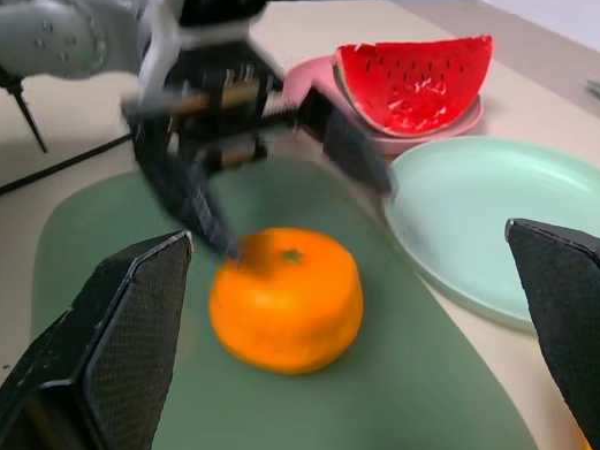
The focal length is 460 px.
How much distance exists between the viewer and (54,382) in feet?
0.184

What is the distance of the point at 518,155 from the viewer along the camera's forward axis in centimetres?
37.3

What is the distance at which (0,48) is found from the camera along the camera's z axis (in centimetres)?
24.7

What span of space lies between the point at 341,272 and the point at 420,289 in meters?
0.084

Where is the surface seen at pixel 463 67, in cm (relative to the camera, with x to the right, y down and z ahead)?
(14.9, -14.4, 40.7)

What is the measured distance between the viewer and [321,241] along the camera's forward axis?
0.220 metres

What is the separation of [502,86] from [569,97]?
75 mm

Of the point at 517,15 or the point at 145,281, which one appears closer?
the point at 145,281

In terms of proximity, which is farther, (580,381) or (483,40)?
(483,40)

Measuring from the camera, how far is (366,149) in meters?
0.241

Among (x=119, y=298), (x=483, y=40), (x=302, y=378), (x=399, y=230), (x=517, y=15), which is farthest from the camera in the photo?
(x=517, y=15)

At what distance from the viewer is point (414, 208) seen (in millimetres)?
330

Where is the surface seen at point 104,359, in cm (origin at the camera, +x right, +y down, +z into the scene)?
(-2.6, 1.8, 6.2)

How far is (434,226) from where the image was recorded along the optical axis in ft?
1.037

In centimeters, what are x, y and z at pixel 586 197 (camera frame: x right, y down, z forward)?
(21.8, -2.1, 33.9)

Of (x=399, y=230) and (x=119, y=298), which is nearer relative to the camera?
(x=119, y=298)

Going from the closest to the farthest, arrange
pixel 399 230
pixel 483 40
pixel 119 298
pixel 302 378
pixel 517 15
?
pixel 119 298 → pixel 302 378 → pixel 399 230 → pixel 483 40 → pixel 517 15

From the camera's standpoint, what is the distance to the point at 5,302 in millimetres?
254

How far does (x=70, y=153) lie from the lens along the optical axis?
36.8cm

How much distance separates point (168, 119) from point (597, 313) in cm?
18.4

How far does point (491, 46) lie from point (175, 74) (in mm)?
330

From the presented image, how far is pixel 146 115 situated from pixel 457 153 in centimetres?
26.6

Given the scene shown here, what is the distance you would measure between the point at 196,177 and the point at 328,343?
9.4 cm
